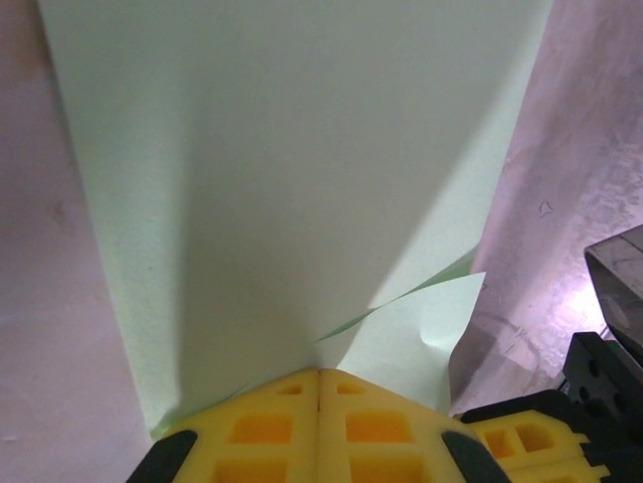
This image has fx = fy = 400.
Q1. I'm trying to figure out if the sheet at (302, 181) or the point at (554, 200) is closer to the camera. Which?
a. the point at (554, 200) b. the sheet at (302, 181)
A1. b. the sheet at (302, 181)

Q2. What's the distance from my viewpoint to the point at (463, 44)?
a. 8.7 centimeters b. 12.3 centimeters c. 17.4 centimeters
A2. a. 8.7 centimeters

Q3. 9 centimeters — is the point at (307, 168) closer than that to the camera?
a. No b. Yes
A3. b. Yes

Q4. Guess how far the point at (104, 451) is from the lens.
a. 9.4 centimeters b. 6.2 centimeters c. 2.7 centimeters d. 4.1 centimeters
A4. b. 6.2 centimeters

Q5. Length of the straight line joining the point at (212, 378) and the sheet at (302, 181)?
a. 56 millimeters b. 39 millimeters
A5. b. 39 millimeters

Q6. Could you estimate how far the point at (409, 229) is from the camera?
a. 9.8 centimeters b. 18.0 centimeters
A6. a. 9.8 centimeters

